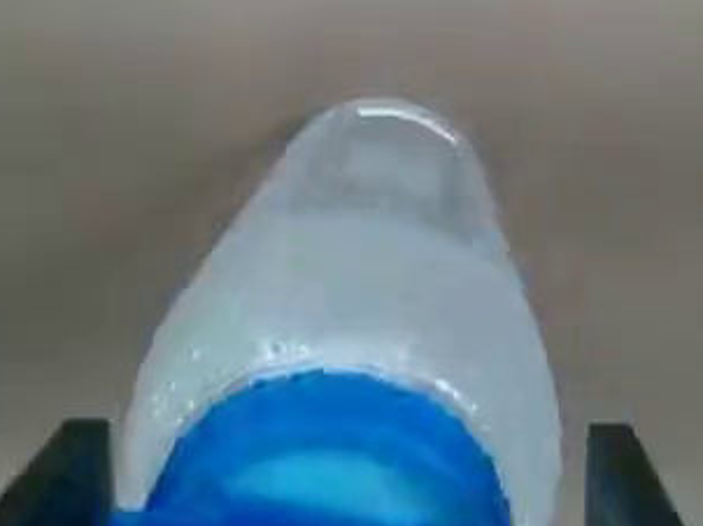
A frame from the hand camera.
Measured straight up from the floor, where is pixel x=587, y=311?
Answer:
0.0 centimetres
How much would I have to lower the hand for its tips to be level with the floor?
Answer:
22.2 centimetres
